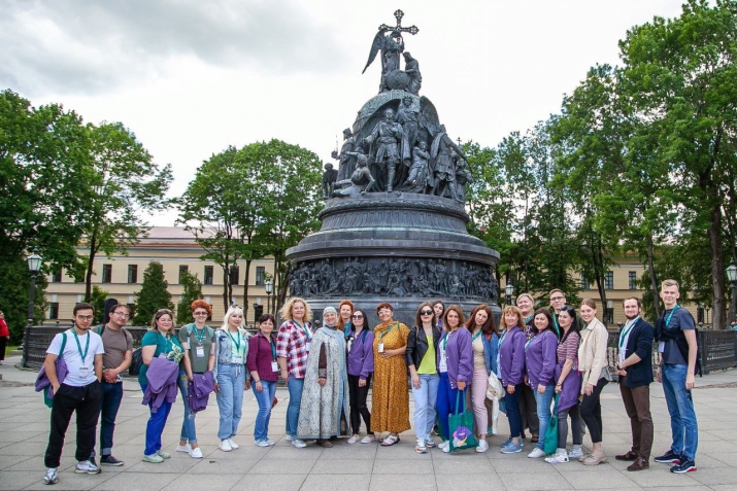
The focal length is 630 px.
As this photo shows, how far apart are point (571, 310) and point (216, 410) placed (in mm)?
6239

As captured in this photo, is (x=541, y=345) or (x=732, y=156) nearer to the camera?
(x=541, y=345)

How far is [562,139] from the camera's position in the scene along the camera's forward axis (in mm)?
31797

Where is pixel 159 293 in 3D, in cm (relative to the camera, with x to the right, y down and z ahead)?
(-1492, 346, 4488)

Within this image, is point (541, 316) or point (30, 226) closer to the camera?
point (541, 316)

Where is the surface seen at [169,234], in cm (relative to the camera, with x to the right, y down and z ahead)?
(-2059, -117, 6512)

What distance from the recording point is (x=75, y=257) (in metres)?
30.5

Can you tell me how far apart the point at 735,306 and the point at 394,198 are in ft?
44.6

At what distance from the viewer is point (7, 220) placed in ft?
91.6

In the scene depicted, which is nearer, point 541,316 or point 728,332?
point 541,316

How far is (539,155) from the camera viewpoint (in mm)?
41500

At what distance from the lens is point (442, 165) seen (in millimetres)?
18875

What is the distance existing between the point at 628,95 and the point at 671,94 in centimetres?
174

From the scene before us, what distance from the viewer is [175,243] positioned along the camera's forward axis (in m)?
59.4

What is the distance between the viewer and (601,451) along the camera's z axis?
6.80m

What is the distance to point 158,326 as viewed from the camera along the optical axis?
23.0 feet

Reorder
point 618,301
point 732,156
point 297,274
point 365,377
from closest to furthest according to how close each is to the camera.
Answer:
point 365,377, point 297,274, point 732,156, point 618,301

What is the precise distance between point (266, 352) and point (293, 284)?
33.4 feet

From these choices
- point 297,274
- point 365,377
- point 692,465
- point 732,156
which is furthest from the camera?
point 732,156

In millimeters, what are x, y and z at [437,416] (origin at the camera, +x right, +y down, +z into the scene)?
(863, 2137, 7859)

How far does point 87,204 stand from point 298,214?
1200 cm

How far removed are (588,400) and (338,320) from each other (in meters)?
3.20

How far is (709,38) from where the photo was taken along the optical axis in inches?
1048
